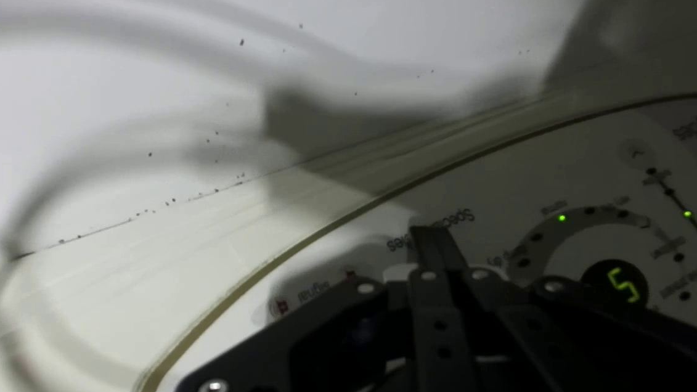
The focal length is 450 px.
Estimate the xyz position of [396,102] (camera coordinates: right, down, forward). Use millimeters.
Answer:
(22, -42, 204)

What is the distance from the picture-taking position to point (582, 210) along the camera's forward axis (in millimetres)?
205

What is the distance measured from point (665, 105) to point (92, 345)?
29.2 centimetres

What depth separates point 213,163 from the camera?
0.584 feet

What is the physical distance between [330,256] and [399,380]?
0.300ft

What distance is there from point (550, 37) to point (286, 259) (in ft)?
0.559

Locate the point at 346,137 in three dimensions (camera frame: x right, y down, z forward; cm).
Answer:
(-0.1, -2.6, 20.1)

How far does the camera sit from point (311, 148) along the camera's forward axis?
0.196 meters

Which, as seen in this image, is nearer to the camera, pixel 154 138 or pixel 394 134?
pixel 154 138

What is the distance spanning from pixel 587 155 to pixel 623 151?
2.0 cm

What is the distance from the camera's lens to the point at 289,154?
19.2cm

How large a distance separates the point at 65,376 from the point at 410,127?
16.9cm

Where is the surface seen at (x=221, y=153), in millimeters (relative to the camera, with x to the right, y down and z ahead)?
(-50, -17, 177)

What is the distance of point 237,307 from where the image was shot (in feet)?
0.543

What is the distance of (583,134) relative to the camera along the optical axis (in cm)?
22.8

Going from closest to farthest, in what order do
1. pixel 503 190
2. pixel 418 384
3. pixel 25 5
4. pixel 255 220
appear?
pixel 418 384 < pixel 25 5 < pixel 255 220 < pixel 503 190

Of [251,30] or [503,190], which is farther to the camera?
[503,190]

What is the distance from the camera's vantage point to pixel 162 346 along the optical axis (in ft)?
0.517

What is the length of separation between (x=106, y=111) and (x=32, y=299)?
73 mm

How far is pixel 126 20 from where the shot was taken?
0.457 ft

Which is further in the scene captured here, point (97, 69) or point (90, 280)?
point (90, 280)

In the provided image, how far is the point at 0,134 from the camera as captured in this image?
0.458 ft

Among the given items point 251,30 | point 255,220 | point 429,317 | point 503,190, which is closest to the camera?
point 429,317
